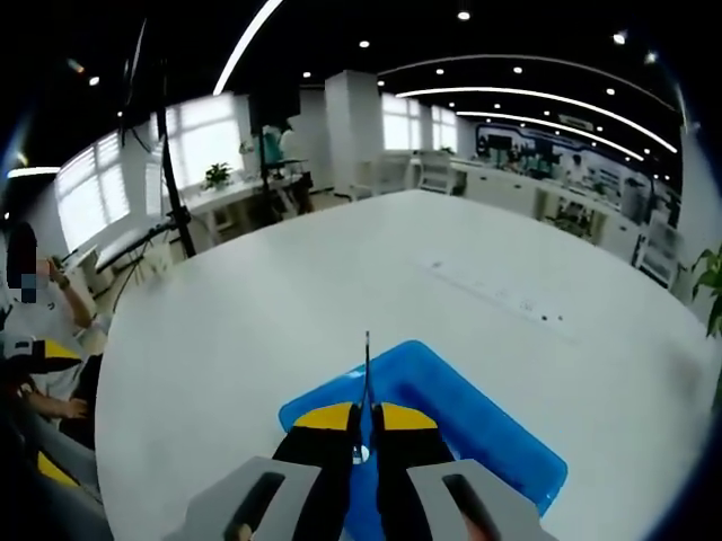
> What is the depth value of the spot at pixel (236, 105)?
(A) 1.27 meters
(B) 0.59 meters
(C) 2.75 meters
C
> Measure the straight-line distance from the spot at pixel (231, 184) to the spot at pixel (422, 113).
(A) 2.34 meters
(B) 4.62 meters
B
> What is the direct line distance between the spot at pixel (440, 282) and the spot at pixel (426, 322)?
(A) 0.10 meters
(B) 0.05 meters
A
